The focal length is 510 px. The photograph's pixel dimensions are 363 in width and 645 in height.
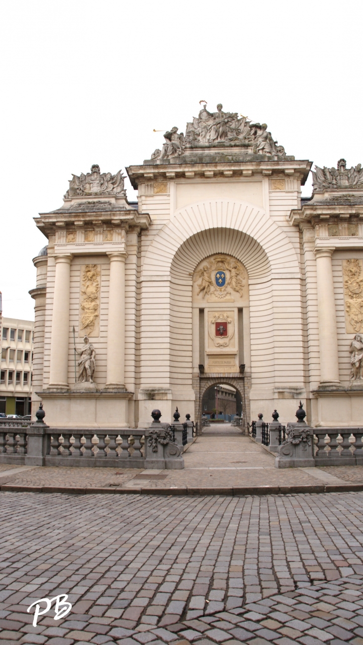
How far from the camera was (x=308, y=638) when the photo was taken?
404 cm

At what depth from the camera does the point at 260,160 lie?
2986 cm

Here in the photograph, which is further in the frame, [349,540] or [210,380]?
[210,380]

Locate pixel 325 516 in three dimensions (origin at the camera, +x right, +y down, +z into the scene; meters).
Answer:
(2.38, 3.19, 8.43)

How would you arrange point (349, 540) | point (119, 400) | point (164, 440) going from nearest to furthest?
point (349, 540) < point (164, 440) < point (119, 400)

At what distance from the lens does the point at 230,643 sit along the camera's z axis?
13.1 ft

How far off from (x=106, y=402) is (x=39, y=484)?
15297 millimetres

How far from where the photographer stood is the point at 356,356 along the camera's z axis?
88.4 feet

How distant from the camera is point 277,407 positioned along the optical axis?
91.0 ft

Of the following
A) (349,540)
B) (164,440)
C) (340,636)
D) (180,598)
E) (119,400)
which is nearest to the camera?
(340,636)

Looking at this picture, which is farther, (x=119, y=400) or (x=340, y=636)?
(x=119, y=400)

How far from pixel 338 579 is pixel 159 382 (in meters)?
23.1

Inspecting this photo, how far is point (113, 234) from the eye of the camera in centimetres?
2872

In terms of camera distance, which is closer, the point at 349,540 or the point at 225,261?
the point at 349,540

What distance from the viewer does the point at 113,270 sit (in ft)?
93.5

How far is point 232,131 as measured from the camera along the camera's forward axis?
31422mm

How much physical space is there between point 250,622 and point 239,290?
27720mm

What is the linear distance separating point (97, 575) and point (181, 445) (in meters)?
16.1

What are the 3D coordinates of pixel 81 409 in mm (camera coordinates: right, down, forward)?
(-5299, 4615, 27109)

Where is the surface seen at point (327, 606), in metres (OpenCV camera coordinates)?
(1.33, 2.59, 4.66)

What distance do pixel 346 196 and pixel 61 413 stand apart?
1982 cm

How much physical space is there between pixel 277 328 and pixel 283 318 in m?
0.64

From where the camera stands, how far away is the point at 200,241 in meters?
30.8
